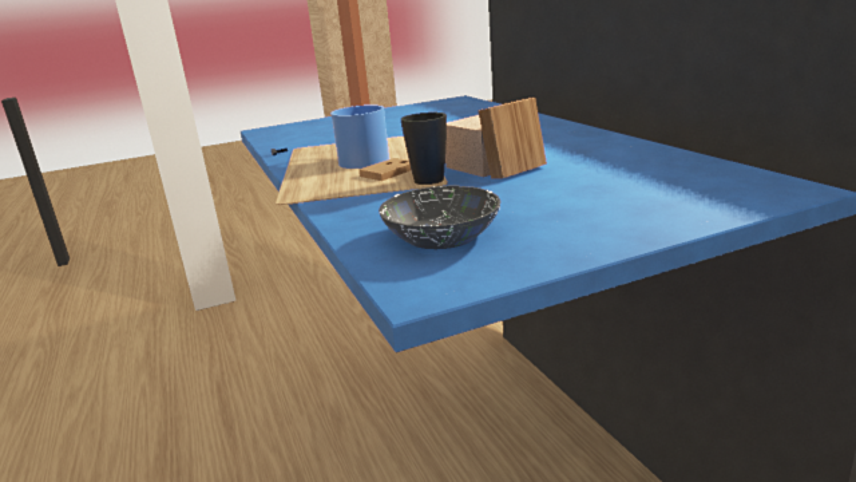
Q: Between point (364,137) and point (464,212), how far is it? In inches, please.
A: 12.5
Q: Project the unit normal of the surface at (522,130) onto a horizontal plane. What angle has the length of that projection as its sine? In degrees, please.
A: 77
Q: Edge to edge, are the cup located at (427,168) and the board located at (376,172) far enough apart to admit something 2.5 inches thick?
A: Nope.
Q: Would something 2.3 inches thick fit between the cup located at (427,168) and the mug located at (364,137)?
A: Yep.
